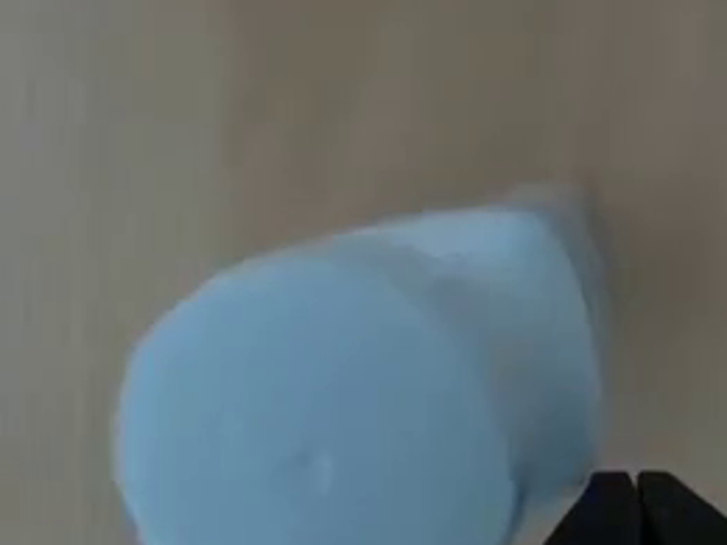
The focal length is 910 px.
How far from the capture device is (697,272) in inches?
5.90

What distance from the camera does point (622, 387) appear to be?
0.16 metres

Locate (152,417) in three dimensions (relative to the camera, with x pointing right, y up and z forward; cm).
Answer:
(-1.9, -1.4, 8.9)

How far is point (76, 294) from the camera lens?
0.19 metres

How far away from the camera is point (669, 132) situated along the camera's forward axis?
0.15 meters

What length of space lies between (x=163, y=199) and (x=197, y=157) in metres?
0.01

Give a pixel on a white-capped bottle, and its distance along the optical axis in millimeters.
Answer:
[328,462], 83 millimeters

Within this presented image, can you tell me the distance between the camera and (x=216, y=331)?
0.285 ft

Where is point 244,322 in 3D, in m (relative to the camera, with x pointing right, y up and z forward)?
(-0.010, -0.005, 0.086)

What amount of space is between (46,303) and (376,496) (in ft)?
0.40

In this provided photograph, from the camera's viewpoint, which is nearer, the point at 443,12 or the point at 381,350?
the point at 381,350

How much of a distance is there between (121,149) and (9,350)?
4.6 cm

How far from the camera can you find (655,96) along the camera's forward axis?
149 mm

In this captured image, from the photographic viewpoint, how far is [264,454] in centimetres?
8.5

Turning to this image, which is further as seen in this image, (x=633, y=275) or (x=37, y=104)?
(x=37, y=104)

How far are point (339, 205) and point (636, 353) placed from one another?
0.193 feet

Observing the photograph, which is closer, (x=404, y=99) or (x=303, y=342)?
(x=303, y=342)

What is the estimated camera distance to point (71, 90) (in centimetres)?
18.0
